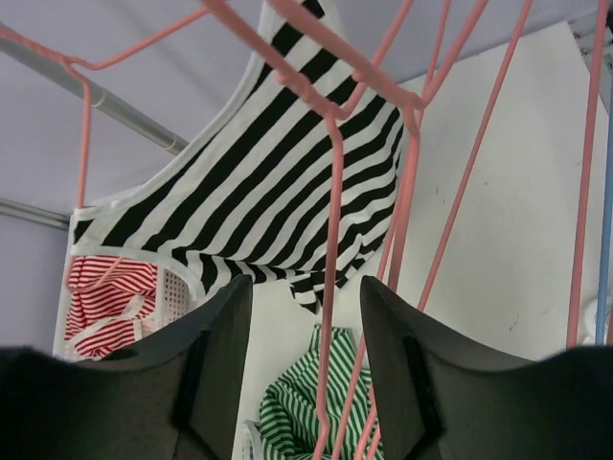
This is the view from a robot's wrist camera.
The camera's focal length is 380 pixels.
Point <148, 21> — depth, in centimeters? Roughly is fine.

46 cm.

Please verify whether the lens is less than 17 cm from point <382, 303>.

Yes.

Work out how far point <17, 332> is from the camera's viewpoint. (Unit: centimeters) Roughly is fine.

82 cm.

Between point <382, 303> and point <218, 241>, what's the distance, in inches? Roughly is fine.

13 in.

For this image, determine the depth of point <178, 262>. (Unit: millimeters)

405 mm.

